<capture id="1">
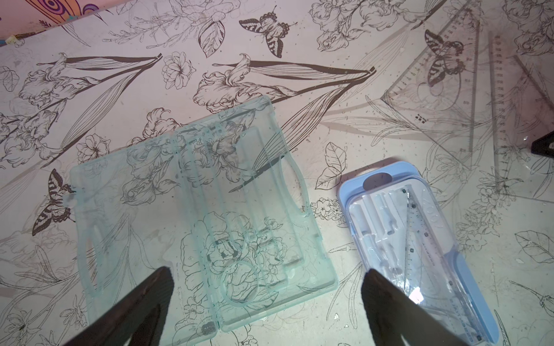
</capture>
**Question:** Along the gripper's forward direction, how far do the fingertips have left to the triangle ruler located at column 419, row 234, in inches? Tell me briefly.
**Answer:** About 4.4 inches, forward only.

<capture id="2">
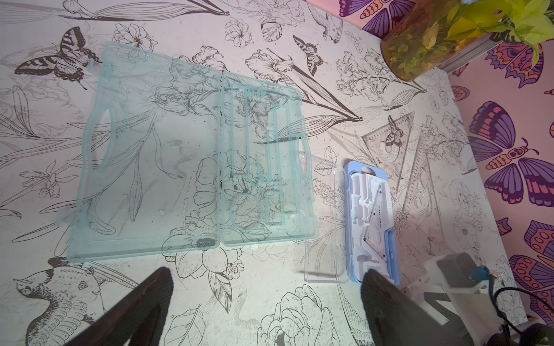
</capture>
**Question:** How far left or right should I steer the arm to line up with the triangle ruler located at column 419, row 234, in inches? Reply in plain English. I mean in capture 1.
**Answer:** For the triangle ruler located at column 419, row 234: 7.1 inches to the right.

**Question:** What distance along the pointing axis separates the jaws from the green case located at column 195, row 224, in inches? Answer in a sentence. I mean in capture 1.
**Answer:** That'd be 5.7 inches.

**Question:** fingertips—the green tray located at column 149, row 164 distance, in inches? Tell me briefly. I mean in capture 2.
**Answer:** Looks like 8.8 inches.

